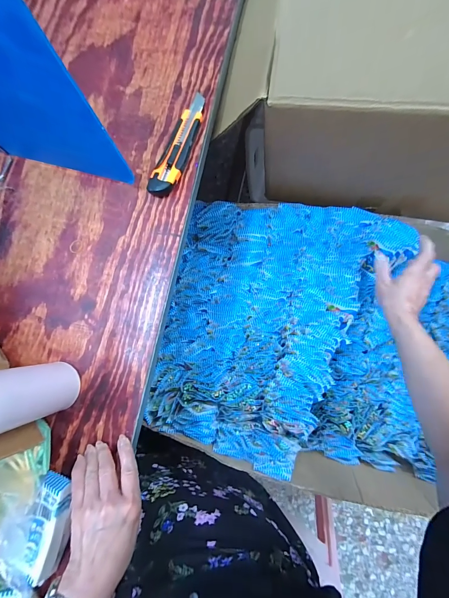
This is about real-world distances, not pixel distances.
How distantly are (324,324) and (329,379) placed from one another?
10.5cm

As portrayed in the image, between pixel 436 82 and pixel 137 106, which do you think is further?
pixel 137 106

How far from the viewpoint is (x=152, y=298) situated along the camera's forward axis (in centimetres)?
40.6

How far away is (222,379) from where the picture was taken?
0.533 m

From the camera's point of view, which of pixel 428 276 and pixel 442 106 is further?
pixel 428 276

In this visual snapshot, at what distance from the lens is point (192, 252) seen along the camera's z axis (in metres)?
0.575

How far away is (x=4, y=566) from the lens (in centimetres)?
30.2

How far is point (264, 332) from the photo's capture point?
54.8 centimetres

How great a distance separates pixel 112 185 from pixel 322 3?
0.353 metres

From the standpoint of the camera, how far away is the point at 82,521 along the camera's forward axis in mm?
304

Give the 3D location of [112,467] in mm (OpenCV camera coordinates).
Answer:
(-141, 212, 349)

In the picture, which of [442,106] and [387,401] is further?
[387,401]

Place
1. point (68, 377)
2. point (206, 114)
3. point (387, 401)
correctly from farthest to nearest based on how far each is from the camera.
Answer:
point (387, 401) → point (206, 114) → point (68, 377)

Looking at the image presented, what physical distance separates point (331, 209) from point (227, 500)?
55.3cm

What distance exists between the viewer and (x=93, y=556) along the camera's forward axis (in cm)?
29.3

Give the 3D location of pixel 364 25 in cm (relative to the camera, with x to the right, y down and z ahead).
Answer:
(16.4, -32.1, 32.5)

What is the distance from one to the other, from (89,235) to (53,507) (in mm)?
362

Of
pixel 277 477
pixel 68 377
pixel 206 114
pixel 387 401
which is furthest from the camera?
pixel 387 401

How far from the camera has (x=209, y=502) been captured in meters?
0.436

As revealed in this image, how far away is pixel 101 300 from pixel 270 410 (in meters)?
0.354

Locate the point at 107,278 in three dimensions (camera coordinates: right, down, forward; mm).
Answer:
(-176, -31, 419)

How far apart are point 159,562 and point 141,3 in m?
0.876

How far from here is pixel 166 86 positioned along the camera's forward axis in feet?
1.479
